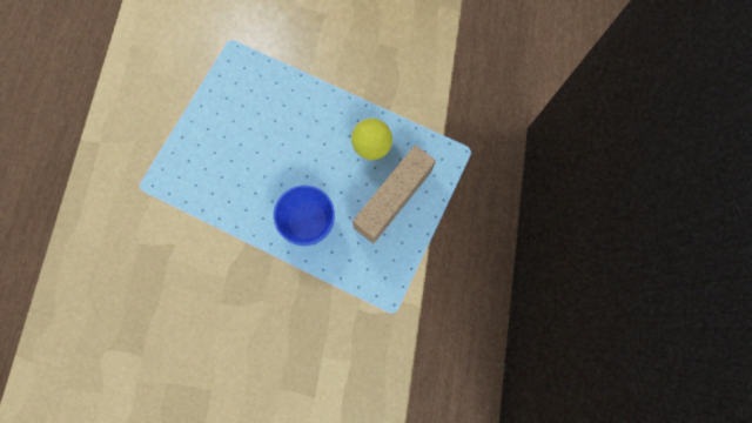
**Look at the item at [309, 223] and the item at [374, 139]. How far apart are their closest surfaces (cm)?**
7.4 centimeters

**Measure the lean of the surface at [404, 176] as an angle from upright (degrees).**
90°

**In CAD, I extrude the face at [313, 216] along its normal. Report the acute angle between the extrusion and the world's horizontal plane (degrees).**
90°

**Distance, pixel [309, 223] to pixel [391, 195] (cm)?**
12.7 centimeters

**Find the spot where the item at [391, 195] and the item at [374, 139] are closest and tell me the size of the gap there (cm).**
2.7 centimeters

